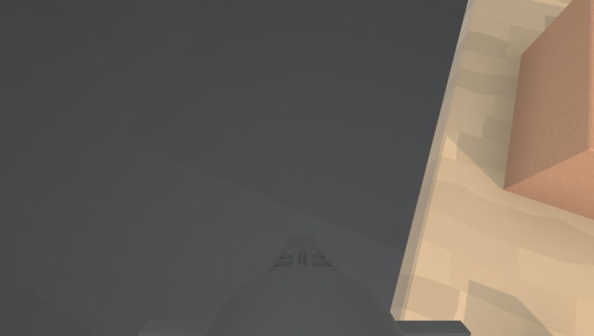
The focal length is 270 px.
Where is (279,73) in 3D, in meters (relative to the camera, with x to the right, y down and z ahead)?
(-0.075, -0.412, 1.188)

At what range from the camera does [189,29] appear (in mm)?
1313

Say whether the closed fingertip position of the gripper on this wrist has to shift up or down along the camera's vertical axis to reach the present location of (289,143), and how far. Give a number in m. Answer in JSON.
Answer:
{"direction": "up", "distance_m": 0.139}

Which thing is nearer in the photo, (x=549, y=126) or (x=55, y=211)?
(x=549, y=126)

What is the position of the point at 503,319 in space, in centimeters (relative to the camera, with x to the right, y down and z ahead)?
(13.6, 10.0, 18.0)

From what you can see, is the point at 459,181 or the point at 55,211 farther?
the point at 55,211

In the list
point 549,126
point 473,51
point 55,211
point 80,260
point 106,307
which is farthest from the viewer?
point 55,211

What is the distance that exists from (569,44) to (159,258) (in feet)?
3.409

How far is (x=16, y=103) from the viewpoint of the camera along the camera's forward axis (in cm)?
117.7

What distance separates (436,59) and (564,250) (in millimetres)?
1198

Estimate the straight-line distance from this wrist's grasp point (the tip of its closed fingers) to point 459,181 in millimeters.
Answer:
140

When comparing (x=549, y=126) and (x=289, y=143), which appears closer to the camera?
(x=549, y=126)

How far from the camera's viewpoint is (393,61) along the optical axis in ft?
3.901

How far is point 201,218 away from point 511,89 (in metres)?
0.914

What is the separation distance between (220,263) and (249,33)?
1026mm

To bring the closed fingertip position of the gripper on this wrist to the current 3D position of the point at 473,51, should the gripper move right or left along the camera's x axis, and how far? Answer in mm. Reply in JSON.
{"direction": "right", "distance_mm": 170}

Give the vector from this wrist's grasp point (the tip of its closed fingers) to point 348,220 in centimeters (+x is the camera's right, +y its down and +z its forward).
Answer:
(17.2, 13.4, 76.6)

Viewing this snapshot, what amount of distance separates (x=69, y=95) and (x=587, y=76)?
61.60 inches

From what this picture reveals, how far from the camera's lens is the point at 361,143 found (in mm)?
1043

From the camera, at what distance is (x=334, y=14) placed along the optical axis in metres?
1.314

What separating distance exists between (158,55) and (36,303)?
1.039 meters

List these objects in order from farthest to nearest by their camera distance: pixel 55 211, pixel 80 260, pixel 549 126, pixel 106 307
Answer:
pixel 55 211 > pixel 80 260 > pixel 106 307 > pixel 549 126

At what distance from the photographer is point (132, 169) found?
103.6 centimetres

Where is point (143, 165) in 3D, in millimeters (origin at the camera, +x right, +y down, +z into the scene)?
(-585, -9, 1041)

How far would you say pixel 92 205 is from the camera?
987mm

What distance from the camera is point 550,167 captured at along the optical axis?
0.561 ft

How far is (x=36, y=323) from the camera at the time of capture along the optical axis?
845mm
